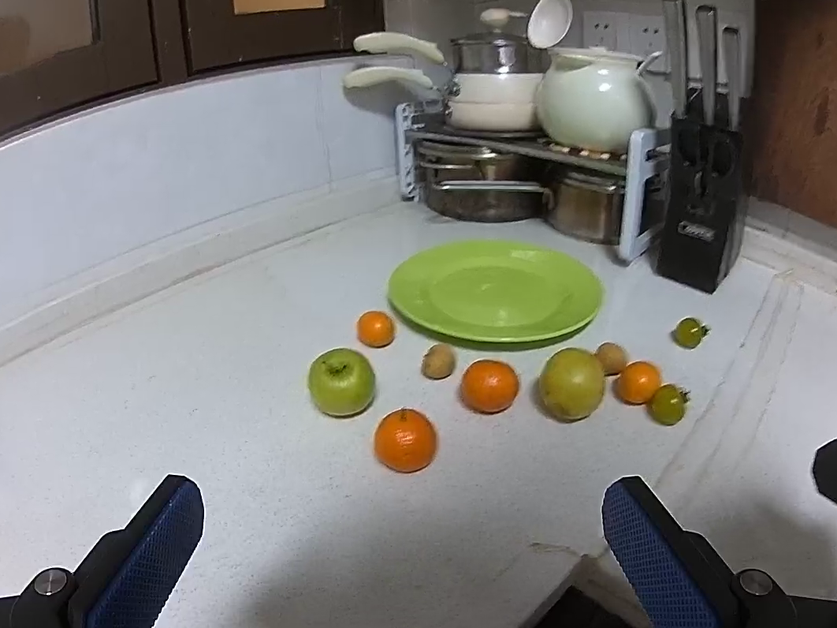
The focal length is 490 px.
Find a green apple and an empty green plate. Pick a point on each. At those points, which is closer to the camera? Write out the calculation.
Green apple: pixel (340, 381), depth ≈ 33.6 cm
Empty green plate: pixel (495, 292), depth ≈ 50.4 cm
Depths: 33.6 < 50.4
Answer: green apple
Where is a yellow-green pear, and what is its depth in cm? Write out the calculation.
Location: (572, 383)
Edge pixels: (571, 349), (571, 421)
Apparent size = 421 − 349 = 72 px
True size ≈ 5.1 cm
Depth = focal length × true size / apparent size = 490 × 5.1 / 72 = 34.7 cm
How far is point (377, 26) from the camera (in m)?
0.71
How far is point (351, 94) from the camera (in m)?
0.67
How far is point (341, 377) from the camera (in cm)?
33.7
